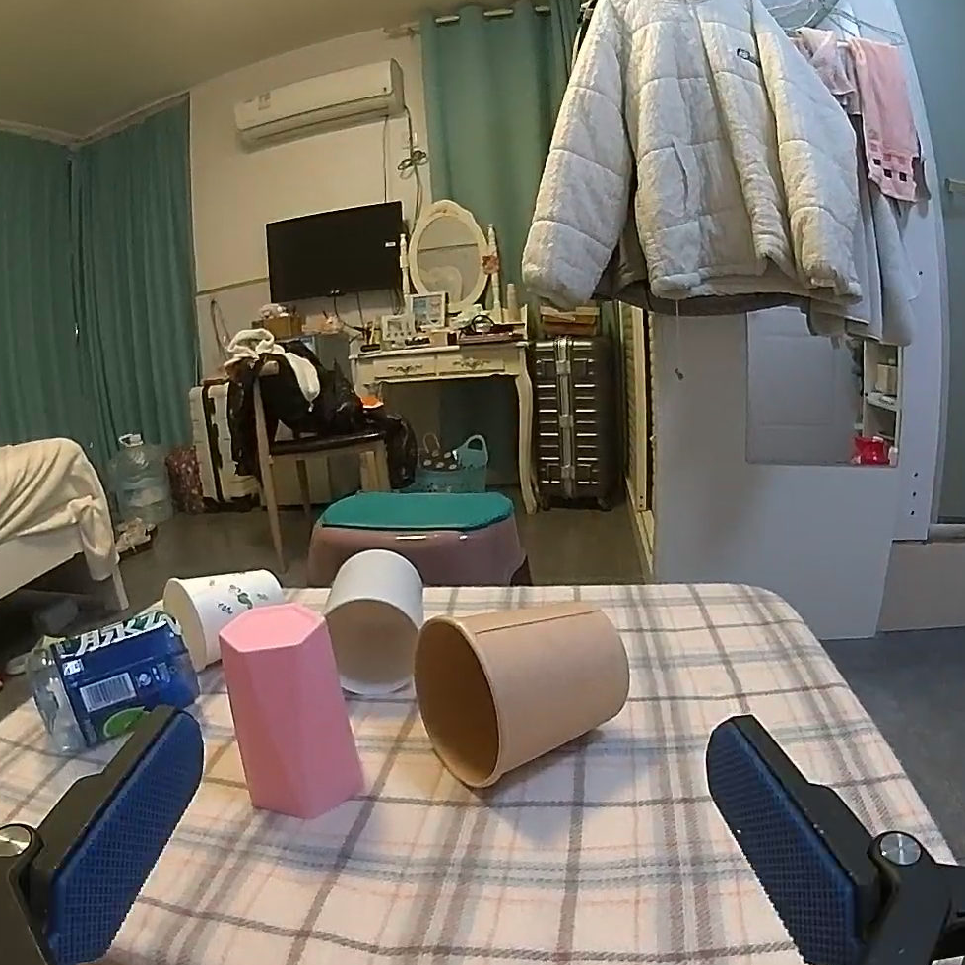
(1) For the white cup @ 198,604 to end up at the brown paper cup @ 515,683, does it shift right or left?
Options: left | right
Solution: right
(2) Does the brown paper cup @ 515,683 have a width above 1 in?
Options: Yes | No
Solution: Yes
(3) Benchmarked against the white cup @ 198,604, is the brown paper cup @ 515,683 farther or closer from the viewer's standpoint?
Options: closer | farther
Solution: closer
